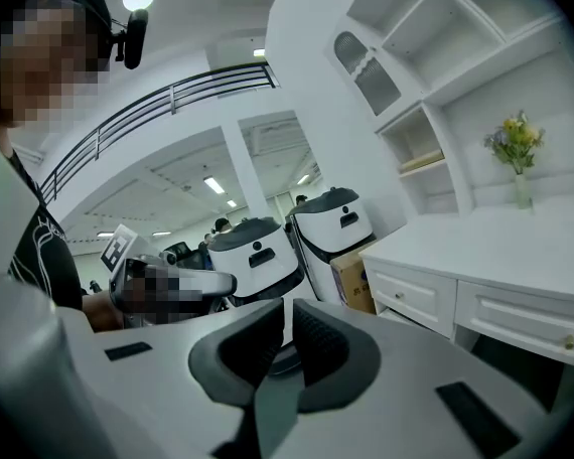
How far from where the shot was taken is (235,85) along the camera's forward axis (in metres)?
1.789

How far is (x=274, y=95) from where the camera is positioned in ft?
5.680

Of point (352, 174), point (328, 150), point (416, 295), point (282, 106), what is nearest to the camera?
point (416, 295)

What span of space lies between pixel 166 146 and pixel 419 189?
2615 millimetres

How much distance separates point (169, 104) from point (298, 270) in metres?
3.000

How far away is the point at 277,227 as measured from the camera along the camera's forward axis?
104.6 cm

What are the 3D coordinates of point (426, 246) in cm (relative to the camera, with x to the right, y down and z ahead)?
(49.3, 6.5, 42.6)

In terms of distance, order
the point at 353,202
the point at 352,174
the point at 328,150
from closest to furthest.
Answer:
the point at 353,202 → the point at 352,174 → the point at 328,150

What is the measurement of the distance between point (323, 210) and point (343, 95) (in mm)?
1032

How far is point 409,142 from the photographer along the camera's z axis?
68.6 centimetres

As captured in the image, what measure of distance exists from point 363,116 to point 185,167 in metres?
3.010

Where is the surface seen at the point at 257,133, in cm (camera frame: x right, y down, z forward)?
(-51.9, -167.0, 232.9)

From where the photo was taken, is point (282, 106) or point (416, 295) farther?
point (282, 106)

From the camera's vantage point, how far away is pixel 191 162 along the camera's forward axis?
95.77 inches

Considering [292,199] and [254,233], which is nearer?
[254,233]

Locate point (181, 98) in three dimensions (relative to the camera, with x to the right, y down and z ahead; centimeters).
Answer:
(-167.5, -206.0, 162.0)

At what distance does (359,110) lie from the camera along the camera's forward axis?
3.050 feet

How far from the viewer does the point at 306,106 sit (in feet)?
5.025

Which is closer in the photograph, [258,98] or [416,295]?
[416,295]

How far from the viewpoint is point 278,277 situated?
96.1cm

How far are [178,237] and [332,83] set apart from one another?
17.671 ft

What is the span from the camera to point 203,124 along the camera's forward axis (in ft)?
5.145

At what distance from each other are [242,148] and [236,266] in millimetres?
1503
